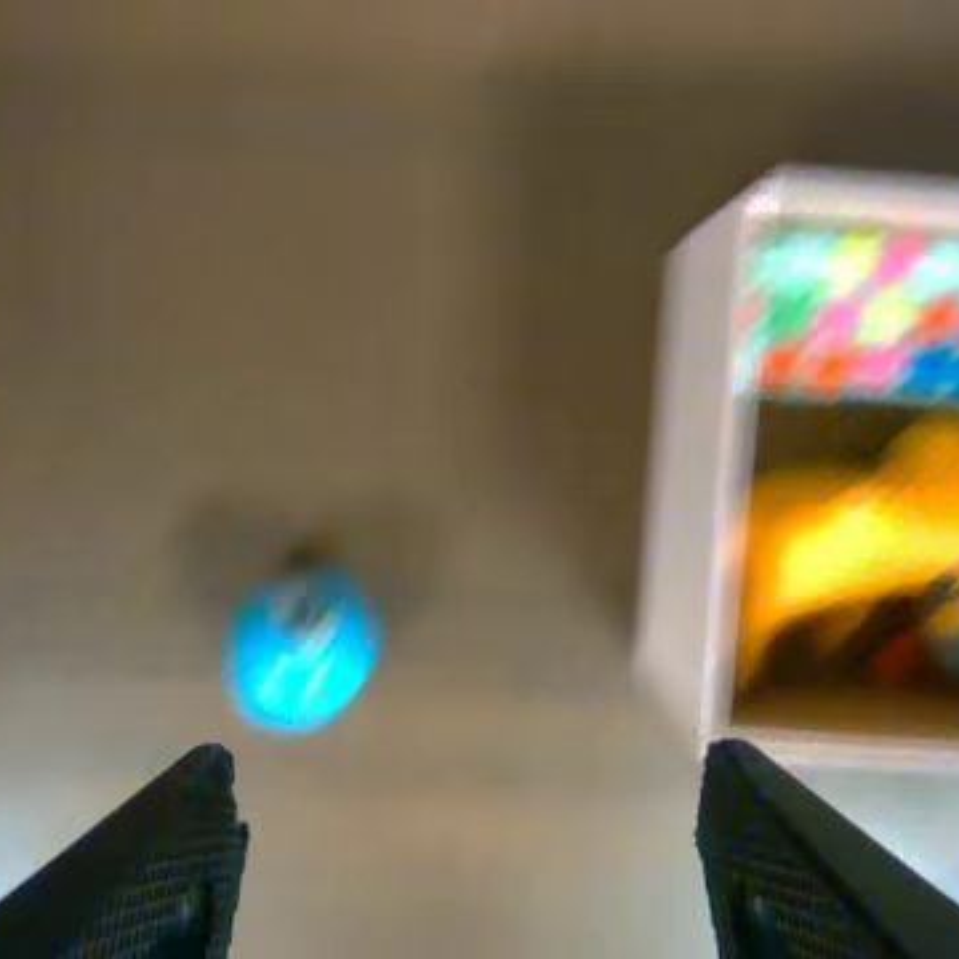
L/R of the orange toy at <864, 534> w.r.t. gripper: right
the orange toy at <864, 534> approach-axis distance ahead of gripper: 0.210 m
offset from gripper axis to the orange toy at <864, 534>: right by 0.144 m / down by 0.087 m
